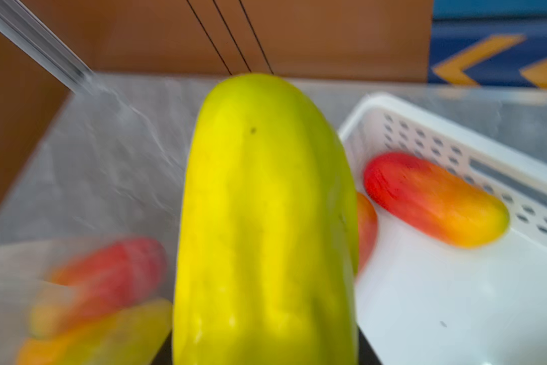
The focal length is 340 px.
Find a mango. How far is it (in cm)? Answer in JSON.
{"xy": [416, 190], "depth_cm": 29.1}
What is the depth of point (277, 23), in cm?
40.1
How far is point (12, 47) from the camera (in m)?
0.57
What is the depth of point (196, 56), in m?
0.51
